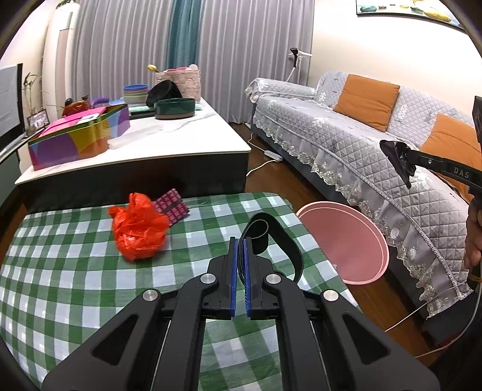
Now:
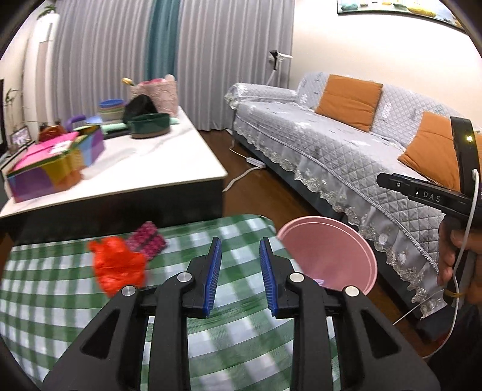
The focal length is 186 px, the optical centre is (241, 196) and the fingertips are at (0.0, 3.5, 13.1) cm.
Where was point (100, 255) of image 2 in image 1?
[121, 215]
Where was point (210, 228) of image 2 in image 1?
[232, 201]
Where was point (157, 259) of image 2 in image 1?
[178, 226]
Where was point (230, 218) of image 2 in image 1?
[251, 194]
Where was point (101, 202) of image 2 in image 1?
[127, 169]
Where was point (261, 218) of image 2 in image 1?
[280, 196]
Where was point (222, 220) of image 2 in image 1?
[244, 195]
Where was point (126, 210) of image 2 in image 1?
[151, 178]
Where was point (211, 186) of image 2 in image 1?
[234, 163]
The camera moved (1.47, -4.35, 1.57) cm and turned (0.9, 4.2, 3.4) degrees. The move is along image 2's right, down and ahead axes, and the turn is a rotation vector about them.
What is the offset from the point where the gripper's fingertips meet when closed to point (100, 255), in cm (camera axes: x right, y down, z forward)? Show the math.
Same point in image 1: (121, 215)
Lens distortion: too large to triangulate
Depth ≈ 19.6 cm
Right of the camera ≈ -19.8 cm
Down from the camera ≈ 8.4 cm
From the fingertips = (right, down, depth) − fingertips = (-19.8, 8.4, 19.6) − (0.0, 3.5, 13.1) = (-19.8, 4.9, 6.5) cm
Between the fingers? no
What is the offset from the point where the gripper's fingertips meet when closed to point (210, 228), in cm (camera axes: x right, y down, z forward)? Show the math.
Same point in image 1: (232, 201)
Lens distortion: small
Without the rotation = (232, 201) rotated by (-0.9, -4.2, -3.4) degrees = (219, 205)
Parallax in y = 205 − 228 = -23 px
Pixels from centre = 205 − 196 = 9 px
Depth = (focal length × move down − pixels from centre × move ahead) ÷ parallax = (186 × (-4.35) − 9 × 1.57) ÷ (-23) = (-809.1 − 14.13) ÷ (-23) = -823.23 ÷ (-23) = 35.8 cm
Right of the camera ≈ -6.0 cm
Down from the camera ≈ 6.4 cm
From the fingertips = (right, down, depth) − fingertips = (-6.0, 6.4, 35.8) − (0.0, 3.5, 13.1) = (-6.0, 2.9, 22.7) cm
Between the fingers? no
